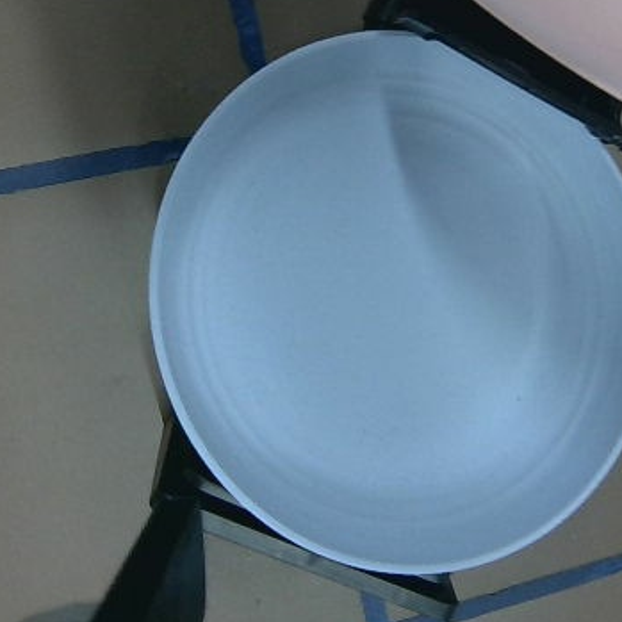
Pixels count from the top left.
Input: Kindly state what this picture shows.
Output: The picture shows an empty, pale blue round plate above a brown surface with blue tape lines, with black parts at its edge and part of a pale pink object in the corner.
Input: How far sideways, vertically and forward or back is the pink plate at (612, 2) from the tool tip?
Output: right by 3.8 centimeters, up by 10.2 centimeters, forward by 3.6 centimeters
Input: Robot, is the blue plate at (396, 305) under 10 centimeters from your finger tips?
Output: no
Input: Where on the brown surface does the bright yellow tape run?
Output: The tape is blue, not yellow.
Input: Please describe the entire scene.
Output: A round, pale blue plate with nothing on it dominates the view, seen from above a brown surface marked with strips of blue tape. Black parts, apparently belonging to a gripper or rack, are visible near the plate's edge at the lower left and upper right. Part of a pale pink object enters the frame at the top right corner.
